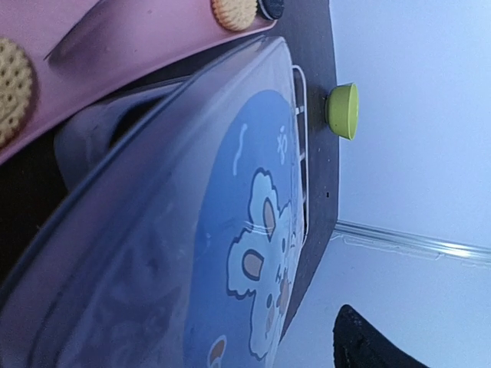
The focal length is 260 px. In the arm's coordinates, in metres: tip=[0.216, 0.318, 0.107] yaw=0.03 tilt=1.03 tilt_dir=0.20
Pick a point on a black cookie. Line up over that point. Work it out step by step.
Black cookie: pixel (271, 9)
Where the gripper would land: (118, 252)
Error right in the picture ≈ 0.151 m
Error up in the picture ≈ 0.178 m
Picture right, in the arm's axes = (cos(yaw), sin(yaw)) = (cos(0.03), sin(0.03)) = (1.000, 0.030)
Picture up, in the arm's axes = (-sin(yaw), cos(yaw)) = (-0.030, 1.000)
Move = error right × picture right + error up × picture up = 0.151 × (1.000, 0.030) + 0.178 × (-0.030, 1.000) = (0.146, 0.183) m
Goal = tip + move = (0.216, 0.318) + (0.146, 0.183) = (0.362, 0.501) m
Length of the move = √(0.146² + 0.183²) = 0.234 m
Lined up before the move (within 0.02 m)? 0.234 ≥ 0.02, so no
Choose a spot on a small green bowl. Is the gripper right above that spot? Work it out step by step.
Small green bowl: pixel (341, 103)
Where the gripper would land: (118, 252)
Error right in the picture ≈ 0.398 m
Error up in the picture ≈ 0.096 m
Picture right, in the arm's axes = (cos(yaw), sin(yaw)) = (cos(0.03), sin(0.03)) = (1.000, 0.030)
Picture up, in the arm's axes = (-sin(yaw), cos(yaw)) = (-0.030, 1.000)
Move = error right × picture right + error up × picture up = 0.398 × (1.000, 0.030) + 0.096 × (-0.030, 1.000) = (0.395, 0.108) m
Goal = tip + move = (0.216, 0.318) + (0.395, 0.108) = (0.611, 0.426) m
Length of the move = √(0.395² + 0.108²) = 0.409 m
Lined up (within 0.02 m)? 0.409 ≥ 0.02, so no
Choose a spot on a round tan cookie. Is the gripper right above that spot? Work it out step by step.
Round tan cookie: pixel (235, 14)
Where the gripper would land: (118, 252)
Error right in the picture ≈ 0.099 m
Error up in the picture ≈ 0.155 m
Picture right, in the arm's axes = (cos(yaw), sin(yaw)) = (cos(0.03), sin(0.03)) = (1.000, 0.030)
Picture up, in the arm's axes = (-sin(yaw), cos(yaw)) = (-0.030, 1.000)
Move = error right × picture right + error up × picture up = 0.099 × (1.000, 0.030) + 0.155 × (-0.030, 1.000) = (0.094, 0.158) m
Goal = tip + move = (0.216, 0.318) + (0.094, 0.158) = (0.310, 0.476) m
Length of the move = √(0.094² + 0.158²) = 0.184 m
Lined up (within 0.02 m)? 0.184 ≥ 0.02, so no
